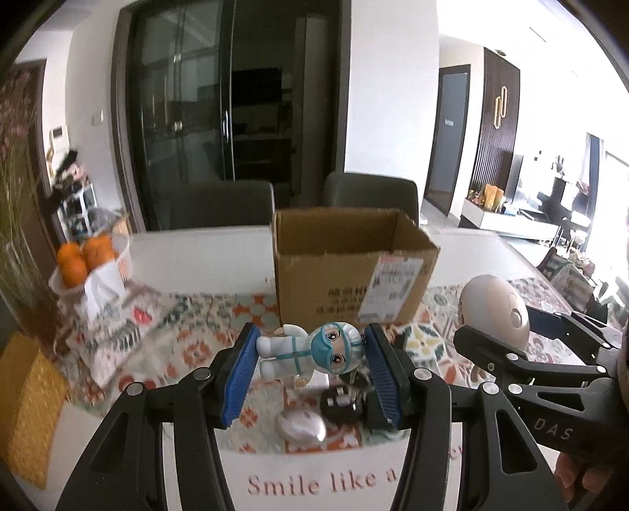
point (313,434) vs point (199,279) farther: Point (199,279).
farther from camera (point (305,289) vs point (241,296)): Point (241,296).
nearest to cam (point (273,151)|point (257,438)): Point (257,438).
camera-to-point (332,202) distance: 87.1 centimetres.
